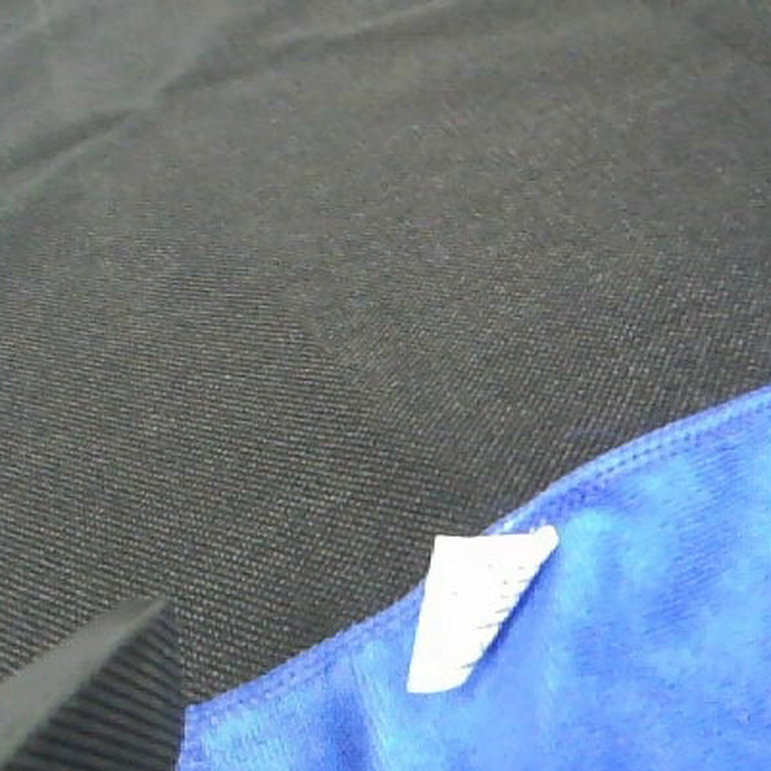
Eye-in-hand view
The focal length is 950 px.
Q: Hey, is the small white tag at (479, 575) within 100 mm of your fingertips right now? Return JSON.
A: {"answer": true}
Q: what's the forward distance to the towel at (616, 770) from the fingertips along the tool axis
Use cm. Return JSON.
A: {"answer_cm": 2.5}
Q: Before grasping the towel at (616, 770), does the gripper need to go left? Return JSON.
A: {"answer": false}
